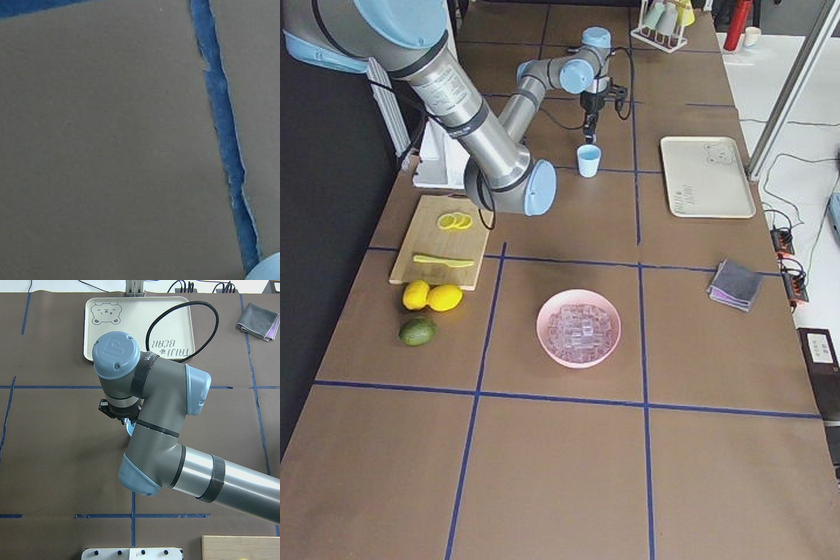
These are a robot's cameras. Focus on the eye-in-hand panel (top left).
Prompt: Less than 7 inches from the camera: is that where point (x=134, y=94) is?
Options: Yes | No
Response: No

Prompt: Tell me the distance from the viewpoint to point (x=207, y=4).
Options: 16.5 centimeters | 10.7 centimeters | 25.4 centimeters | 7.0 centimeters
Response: 25.4 centimeters

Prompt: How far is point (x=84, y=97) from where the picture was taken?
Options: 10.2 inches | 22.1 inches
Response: 10.2 inches

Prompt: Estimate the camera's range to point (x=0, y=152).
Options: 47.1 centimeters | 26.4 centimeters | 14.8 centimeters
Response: 26.4 centimeters

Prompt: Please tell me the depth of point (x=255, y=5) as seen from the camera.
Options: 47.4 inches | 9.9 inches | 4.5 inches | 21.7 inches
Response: 9.9 inches

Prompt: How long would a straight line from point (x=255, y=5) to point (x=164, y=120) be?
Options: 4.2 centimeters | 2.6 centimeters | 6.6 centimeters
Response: 6.6 centimeters

